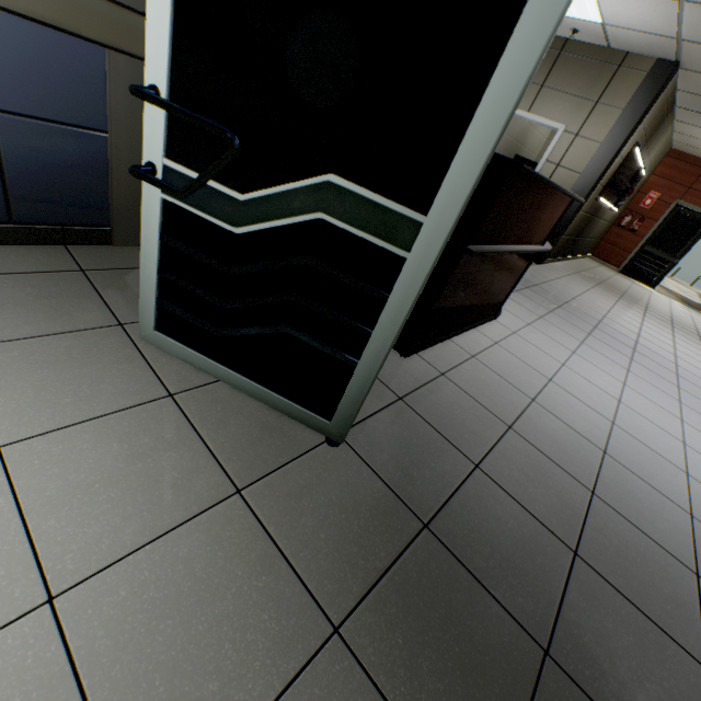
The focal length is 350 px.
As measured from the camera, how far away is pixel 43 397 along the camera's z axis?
121 cm

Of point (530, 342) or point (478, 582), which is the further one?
point (530, 342)

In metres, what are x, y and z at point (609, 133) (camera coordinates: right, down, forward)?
(4.29, -3.60, 5.80)

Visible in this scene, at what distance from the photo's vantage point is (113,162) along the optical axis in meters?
1.87

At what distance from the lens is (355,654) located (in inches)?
37.2

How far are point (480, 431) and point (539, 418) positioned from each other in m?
0.60

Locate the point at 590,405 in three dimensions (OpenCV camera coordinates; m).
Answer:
(1.84, 0.42, 2.68)

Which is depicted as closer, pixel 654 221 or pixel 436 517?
pixel 436 517

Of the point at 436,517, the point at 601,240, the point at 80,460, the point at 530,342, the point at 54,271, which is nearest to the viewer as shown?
the point at 80,460

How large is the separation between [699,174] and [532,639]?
13.4 metres

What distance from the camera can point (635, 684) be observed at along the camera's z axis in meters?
1.14

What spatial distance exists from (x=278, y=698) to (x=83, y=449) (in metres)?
0.90

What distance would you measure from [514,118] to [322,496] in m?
11.3

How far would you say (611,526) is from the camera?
5.57ft

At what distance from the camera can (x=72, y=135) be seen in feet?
5.62

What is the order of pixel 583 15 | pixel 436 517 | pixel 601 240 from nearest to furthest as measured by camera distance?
pixel 436 517 < pixel 583 15 < pixel 601 240

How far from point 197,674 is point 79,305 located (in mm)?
1547

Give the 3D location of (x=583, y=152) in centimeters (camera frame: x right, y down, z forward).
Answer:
(405, -344, 610)

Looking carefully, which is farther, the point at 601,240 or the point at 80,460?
the point at 601,240

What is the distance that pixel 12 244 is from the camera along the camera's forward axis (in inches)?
70.6

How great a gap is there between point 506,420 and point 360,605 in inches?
56.9

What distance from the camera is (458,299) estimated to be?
7.72 feet

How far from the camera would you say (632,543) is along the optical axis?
1.65 m
